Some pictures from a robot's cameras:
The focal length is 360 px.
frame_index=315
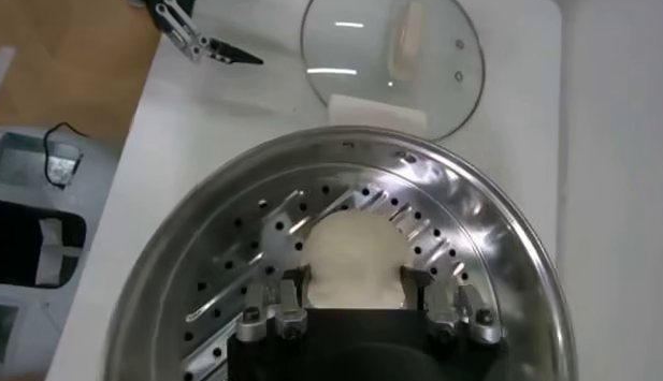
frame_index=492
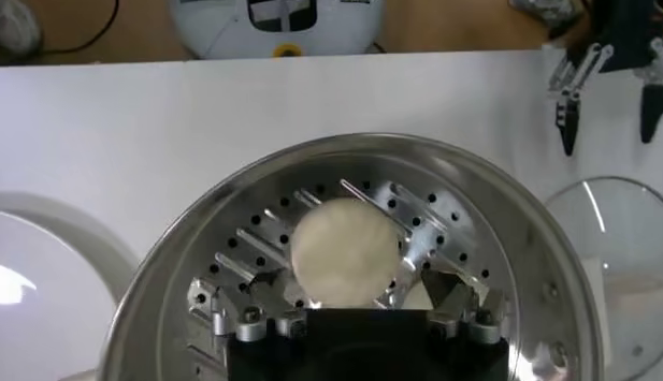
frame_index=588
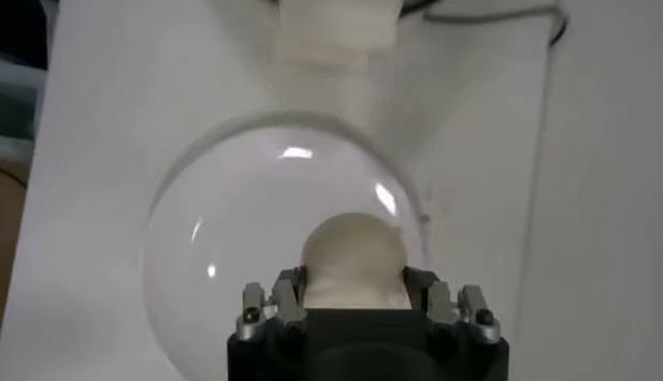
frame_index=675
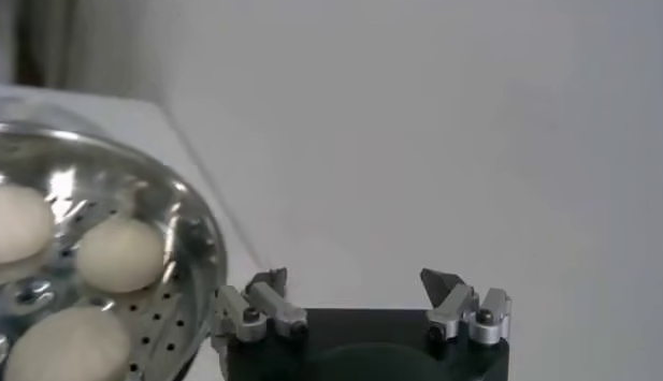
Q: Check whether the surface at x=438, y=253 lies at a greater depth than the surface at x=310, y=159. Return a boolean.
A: false
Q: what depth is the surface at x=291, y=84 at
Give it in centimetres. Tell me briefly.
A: Roughly 54.6 centimetres from the viewpoint.
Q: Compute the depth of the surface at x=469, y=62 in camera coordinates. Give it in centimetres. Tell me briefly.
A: Its depth is about 37.9 centimetres.
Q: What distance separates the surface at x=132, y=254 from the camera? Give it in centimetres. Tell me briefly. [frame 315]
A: Somewhere near 39.9 centimetres.
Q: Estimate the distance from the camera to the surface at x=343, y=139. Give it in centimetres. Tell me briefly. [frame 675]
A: That's 50.4 centimetres.
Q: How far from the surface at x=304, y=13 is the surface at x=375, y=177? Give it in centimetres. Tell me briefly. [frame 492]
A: Somewhere around 76.7 centimetres.
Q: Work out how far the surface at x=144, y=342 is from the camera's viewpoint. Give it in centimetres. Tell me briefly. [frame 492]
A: The depth is 22.0 centimetres.
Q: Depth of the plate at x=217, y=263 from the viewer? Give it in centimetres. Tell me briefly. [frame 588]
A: The depth is 35.6 centimetres.
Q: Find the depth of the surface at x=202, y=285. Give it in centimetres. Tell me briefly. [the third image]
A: It's about 35.4 centimetres away.
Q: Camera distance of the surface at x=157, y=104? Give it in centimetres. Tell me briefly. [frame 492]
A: 38.3 centimetres.
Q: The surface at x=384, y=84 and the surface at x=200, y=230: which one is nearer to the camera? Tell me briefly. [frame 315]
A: The surface at x=200, y=230 is the nearer one.
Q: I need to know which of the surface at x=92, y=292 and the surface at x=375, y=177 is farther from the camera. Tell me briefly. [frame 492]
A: The surface at x=92, y=292 is the farther one.
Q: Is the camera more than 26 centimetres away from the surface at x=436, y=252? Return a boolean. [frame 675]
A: true
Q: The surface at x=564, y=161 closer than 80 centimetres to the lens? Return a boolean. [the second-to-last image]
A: true
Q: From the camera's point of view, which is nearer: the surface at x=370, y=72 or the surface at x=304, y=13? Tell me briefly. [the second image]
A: The nearer one is the surface at x=370, y=72.
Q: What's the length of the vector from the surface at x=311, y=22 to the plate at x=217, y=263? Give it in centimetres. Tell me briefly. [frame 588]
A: Roughly 26.6 centimetres.
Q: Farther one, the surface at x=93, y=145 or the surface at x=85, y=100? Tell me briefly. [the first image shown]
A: The surface at x=85, y=100 is the more distant one.
